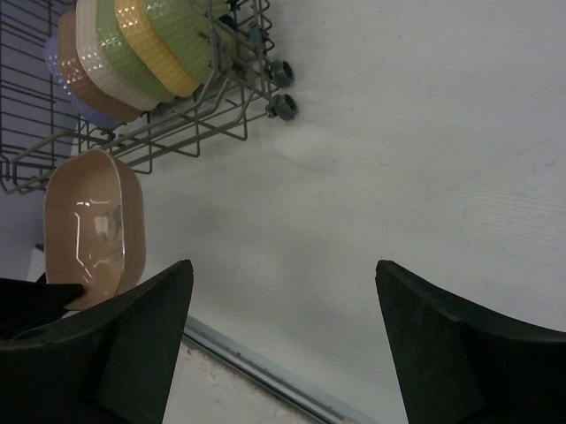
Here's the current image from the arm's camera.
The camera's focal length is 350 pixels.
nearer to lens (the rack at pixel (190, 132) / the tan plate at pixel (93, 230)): tan plate
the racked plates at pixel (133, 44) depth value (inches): 15.7
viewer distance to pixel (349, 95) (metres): 0.418
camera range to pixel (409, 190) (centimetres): 37.1
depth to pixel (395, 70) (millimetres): 391
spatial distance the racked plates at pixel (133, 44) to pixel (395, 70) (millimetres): 303
